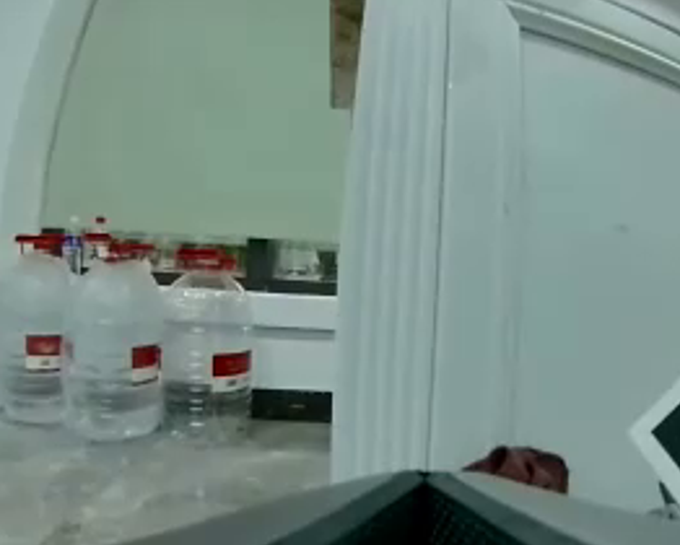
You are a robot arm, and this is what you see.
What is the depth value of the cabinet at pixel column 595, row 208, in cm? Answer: 21.2 centimeters
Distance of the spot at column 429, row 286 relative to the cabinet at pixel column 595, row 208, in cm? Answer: 12.4 centimeters
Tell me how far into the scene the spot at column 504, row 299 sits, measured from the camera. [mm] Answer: 204 millimeters
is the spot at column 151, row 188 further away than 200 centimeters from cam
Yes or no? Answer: no
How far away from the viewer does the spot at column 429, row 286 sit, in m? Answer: 0.202 meters
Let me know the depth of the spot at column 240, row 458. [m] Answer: 0.908 meters
